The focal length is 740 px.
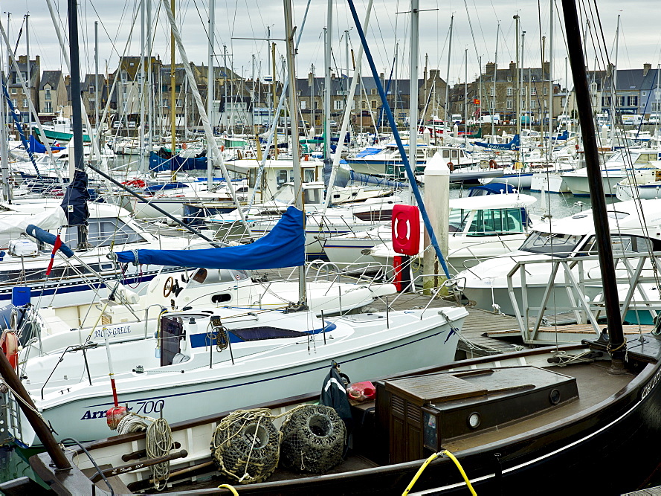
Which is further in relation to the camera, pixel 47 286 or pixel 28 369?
pixel 47 286

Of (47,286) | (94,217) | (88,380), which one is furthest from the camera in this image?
(94,217)

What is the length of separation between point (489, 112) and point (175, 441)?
241 ft

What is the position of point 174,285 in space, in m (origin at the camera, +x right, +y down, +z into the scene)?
(-2.81, 0.67, 13.34)

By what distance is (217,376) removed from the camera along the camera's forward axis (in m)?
9.37

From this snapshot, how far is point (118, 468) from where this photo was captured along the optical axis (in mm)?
6467

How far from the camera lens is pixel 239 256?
10258mm

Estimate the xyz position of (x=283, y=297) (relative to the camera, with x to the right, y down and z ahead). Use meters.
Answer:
(-0.82, 0.87, 12.92)

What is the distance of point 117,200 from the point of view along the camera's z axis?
2340cm

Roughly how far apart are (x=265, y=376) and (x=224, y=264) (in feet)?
5.72

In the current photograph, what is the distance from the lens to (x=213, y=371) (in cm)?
943

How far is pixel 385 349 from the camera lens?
1043 cm

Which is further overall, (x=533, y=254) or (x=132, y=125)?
(x=132, y=125)

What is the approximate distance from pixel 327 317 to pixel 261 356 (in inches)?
81.0

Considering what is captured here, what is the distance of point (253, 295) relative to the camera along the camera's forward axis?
13.2 metres

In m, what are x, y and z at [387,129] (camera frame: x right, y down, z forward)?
(5.85, -12.23, 76.28)

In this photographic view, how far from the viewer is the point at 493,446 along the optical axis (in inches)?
247

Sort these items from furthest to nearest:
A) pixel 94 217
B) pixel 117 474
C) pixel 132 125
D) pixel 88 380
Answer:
pixel 132 125 > pixel 94 217 > pixel 88 380 > pixel 117 474

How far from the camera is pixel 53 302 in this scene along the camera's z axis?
13.6m

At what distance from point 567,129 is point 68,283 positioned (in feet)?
188

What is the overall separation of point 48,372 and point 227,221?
11.0m

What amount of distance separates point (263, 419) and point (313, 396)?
1173 millimetres

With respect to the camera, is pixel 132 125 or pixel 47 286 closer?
pixel 47 286
